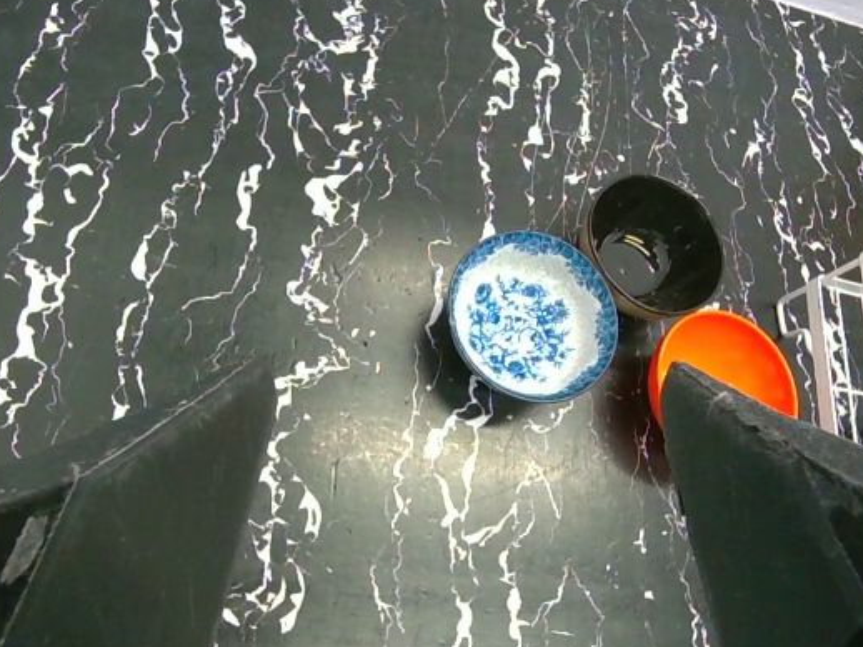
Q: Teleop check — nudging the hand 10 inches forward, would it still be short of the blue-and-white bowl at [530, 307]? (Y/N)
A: N
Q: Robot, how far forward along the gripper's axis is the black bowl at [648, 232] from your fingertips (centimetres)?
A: approx. 28.3 centimetres
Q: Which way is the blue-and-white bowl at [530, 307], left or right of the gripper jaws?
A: right
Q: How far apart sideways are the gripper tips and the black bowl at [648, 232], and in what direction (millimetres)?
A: right by 138 millimetres
